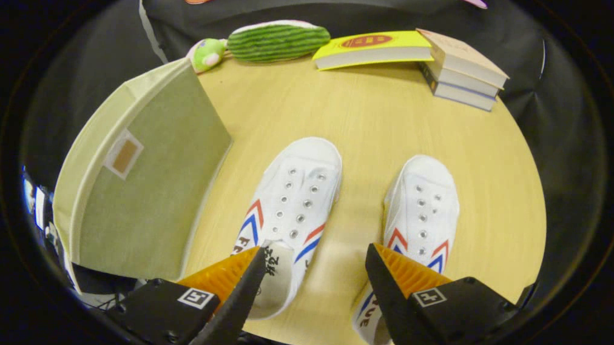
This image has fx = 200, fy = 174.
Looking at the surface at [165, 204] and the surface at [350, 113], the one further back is the surface at [350, 113].
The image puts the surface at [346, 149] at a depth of 27.8 cm.
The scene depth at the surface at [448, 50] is 23.7 cm.
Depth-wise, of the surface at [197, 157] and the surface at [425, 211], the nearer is the surface at [425, 211].
